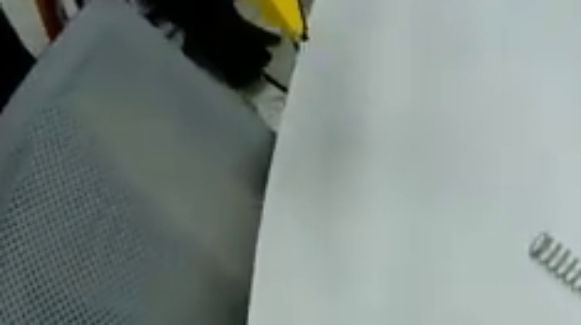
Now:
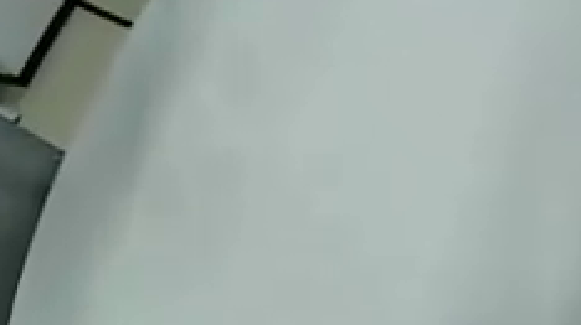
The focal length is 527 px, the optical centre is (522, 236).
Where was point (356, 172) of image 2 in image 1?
[522, 77]
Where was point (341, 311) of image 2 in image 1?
[546, 126]
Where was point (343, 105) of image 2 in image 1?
[497, 56]
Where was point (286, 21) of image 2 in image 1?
[433, 31]
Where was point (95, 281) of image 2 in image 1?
[362, 170]
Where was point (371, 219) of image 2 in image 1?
[541, 91]
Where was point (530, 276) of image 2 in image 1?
out of view
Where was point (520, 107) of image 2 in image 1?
out of view
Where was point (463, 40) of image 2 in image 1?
[540, 23]
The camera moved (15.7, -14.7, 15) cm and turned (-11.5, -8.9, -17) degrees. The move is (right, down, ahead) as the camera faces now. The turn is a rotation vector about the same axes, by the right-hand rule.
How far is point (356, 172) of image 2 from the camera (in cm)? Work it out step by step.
Match in image 1: (522, 77)
Lens distortion: too large to triangulate
Depth ≈ 18.1 cm
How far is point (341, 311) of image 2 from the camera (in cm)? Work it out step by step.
Match in image 1: (546, 126)
Lens distortion: too large to triangulate
Depth ≈ 16.5 cm
